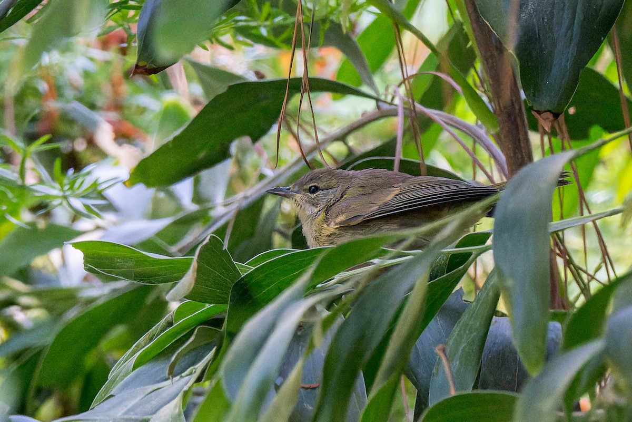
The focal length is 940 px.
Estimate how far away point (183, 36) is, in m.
0.17
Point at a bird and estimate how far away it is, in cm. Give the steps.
Pixel: (376, 202)
Endpoints: (266, 191), (502, 189)
Span in pixels = √((502 − 266)² + (191 − 189)²) = 236 px
Physical span ≈ 8.2 cm
Distance = focal length × physical span ÷ span in pixels = 940 × 8.2 ÷ 236 = 32.7 cm
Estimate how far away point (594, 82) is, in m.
0.30
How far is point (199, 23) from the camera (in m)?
0.18
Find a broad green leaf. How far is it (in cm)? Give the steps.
Pixel: (224, 127)
Endpoints: (127, 182), (342, 83)
Span in pixels = √((342 − 127)² + (182 − 83)²) = 237 px
Physical span ≈ 7.6 cm
Distance = focal length × physical span ÷ span in pixels = 940 × 7.6 ÷ 237 = 30.1 cm
